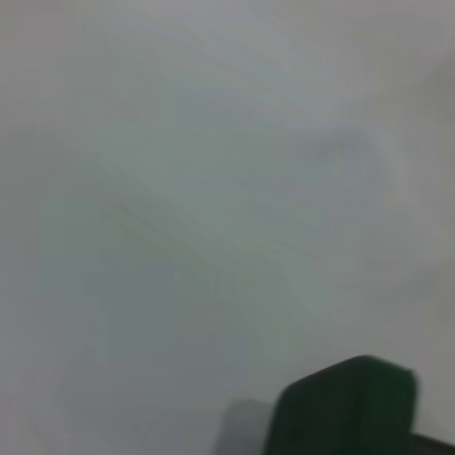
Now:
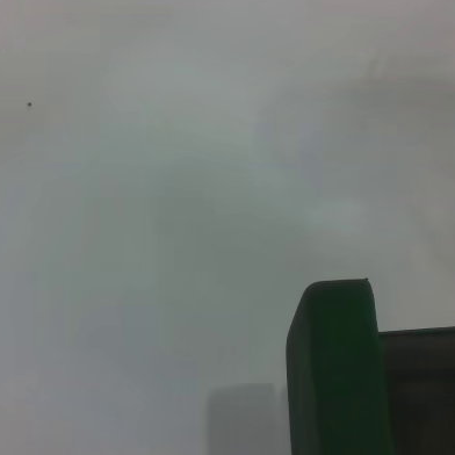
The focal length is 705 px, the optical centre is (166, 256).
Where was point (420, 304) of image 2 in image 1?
[404, 286]
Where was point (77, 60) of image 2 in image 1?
out of view
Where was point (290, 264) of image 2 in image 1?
[281, 215]
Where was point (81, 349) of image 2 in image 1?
[35, 246]
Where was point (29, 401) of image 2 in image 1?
out of view
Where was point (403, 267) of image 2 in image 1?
[394, 246]
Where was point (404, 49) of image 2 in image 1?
[434, 43]
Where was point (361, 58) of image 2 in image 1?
[391, 39]
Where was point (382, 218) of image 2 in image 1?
[382, 195]
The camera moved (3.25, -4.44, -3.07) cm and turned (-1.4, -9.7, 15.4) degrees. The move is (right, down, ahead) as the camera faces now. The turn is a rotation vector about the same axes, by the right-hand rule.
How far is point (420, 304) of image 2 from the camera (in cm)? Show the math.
In image 1: (404, 286)
Lens distortion: small
Corrected for the turn = (404, 286) rotated by (1.4, 9.7, -15.4) degrees = (542, 185)
Parallax in x = 542 − 420 = 122 px
Pixels from centre = 542 − 166 = 376 px
Depth = (focal length × move right − pixels from centre × move ahead) ÷ parallax = (705 × 3.25 − 376 × (-3.07)) ÷ 122 = (2291.25 − (-1154.32)) ÷ 122 = 3445.57 ÷ 122 = 28.2 cm
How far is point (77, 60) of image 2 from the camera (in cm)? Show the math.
In image 1: out of view, so can't triangulate
Depth by eye ≈ 37.5 cm
